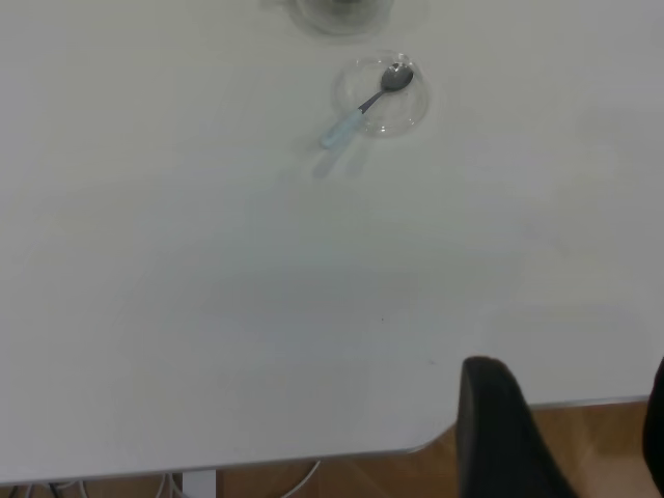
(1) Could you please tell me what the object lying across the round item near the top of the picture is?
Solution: It is a spoon.
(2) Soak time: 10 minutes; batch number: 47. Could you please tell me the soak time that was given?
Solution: The soak time is 10 minutes.
(3) Of the spoon seen at (x=362, y=104) and the wooden floor seen at (x=395, y=476), which lies nearer to the camera?
Solution: spoon
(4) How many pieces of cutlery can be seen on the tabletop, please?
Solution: Just one.
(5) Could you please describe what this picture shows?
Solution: A spoon with a pale blue handle rests on a small clear dish on a white table, with dark gripper fingers at the lower right and a brown floor below the table edge.
